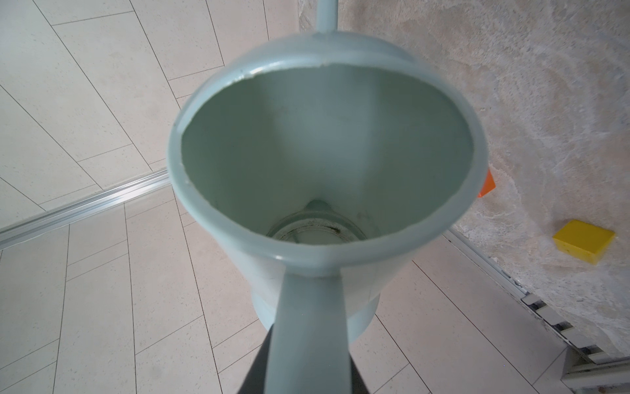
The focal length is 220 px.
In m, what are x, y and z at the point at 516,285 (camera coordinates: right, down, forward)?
(0.321, 0.111, 0.334)

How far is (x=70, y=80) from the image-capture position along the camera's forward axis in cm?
40.4

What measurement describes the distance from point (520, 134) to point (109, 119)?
698 millimetres

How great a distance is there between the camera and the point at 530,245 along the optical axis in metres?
0.272

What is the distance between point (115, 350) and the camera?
357 mm

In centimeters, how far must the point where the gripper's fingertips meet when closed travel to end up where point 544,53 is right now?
30.5

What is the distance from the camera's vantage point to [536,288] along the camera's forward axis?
0.286 metres

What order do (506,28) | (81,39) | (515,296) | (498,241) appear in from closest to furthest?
(506,28) < (498,241) < (515,296) < (81,39)

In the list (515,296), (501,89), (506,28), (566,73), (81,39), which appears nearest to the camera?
(566,73)

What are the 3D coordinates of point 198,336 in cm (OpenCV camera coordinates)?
(-17.7, 19.9, 36.1)

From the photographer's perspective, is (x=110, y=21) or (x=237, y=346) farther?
(x=110, y=21)

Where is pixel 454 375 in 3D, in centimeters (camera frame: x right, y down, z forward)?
(20.9, 22.0, 30.7)

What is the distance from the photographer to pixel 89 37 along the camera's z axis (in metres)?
0.387

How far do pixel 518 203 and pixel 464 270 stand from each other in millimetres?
168

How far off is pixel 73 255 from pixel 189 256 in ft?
0.855

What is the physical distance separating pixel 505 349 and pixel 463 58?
379mm

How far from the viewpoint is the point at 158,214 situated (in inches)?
20.86

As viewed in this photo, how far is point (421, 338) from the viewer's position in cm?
33.6

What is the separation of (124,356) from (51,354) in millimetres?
127

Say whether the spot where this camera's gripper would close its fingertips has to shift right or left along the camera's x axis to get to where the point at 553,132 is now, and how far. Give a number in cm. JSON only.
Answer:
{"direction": "right", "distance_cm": 24.4}

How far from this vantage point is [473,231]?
1.082ft

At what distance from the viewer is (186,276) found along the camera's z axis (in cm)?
42.8

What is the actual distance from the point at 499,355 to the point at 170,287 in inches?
21.61

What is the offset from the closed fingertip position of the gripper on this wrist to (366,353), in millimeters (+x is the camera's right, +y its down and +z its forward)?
(91, 156, 235)

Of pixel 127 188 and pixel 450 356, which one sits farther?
pixel 127 188

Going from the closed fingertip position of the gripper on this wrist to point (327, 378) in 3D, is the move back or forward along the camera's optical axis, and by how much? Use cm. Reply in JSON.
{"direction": "back", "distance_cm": 5.5}

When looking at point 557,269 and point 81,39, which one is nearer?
point 557,269
